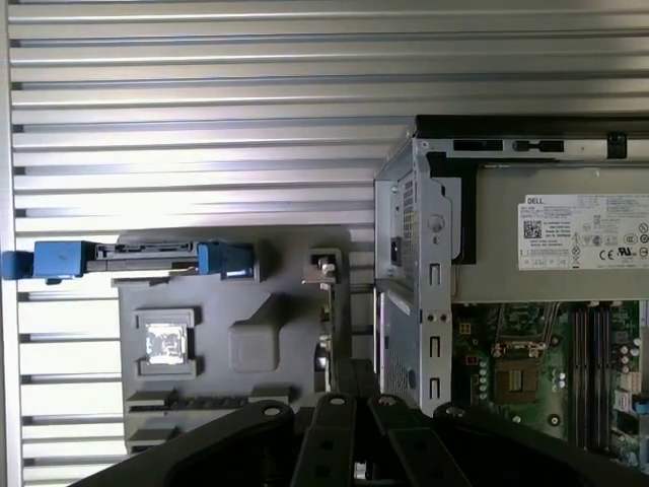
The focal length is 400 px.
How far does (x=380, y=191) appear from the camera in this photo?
0.369 metres

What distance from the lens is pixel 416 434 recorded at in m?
0.092

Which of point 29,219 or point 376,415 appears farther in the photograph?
point 29,219

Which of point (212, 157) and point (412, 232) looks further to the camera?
point (212, 157)

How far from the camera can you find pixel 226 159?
1.238 feet

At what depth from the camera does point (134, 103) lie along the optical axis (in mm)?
376

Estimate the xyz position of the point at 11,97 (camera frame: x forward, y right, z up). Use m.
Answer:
(0.376, -0.297, 0.142)

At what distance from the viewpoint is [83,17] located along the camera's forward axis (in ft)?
1.229

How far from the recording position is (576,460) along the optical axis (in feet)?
0.272

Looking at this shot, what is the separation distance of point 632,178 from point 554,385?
0.225 m

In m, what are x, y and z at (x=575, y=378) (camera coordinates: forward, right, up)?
(0.366, 0.231, -0.121)

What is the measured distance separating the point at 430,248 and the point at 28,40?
0.422m

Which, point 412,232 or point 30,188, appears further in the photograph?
point 30,188

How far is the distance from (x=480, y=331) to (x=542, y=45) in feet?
0.908

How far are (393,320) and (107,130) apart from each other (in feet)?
1.038

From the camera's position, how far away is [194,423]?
36.9 centimetres

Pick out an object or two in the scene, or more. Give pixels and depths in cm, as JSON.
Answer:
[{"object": "thin edge-on strip", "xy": [329, 315], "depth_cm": 29.9}]

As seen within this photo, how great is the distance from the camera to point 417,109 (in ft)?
1.237
